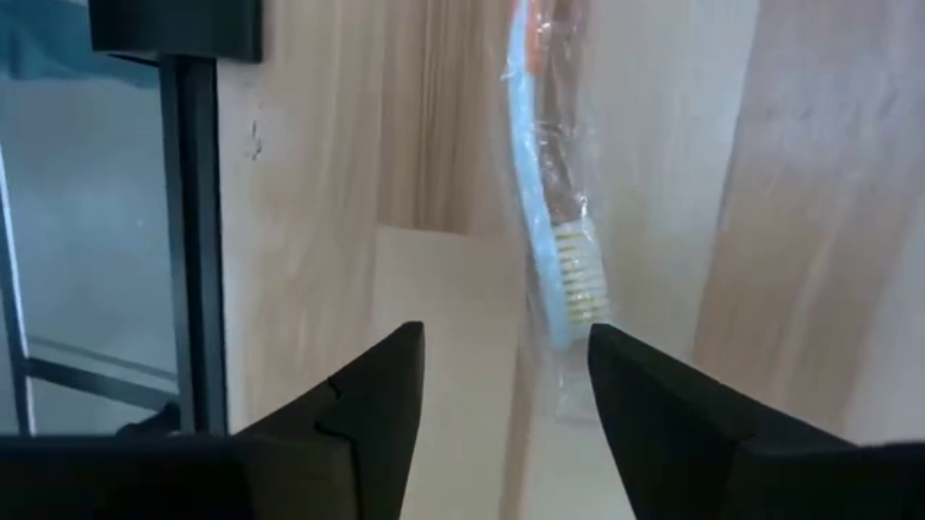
Do you need to move left to be aligned with the wrapped toothbrush at (557, 217)? Write 1 for yes and 0 for no. 0
Say whether I should move up or down, in my camera's view, to point at the wrapped toothbrush at (557, 217). Looks like up.
How much approach distance remains between the fingertips and the wrapped toothbrush at (557, 217) in millimetres? Roughly is fine. 19mm in the pointing direction.
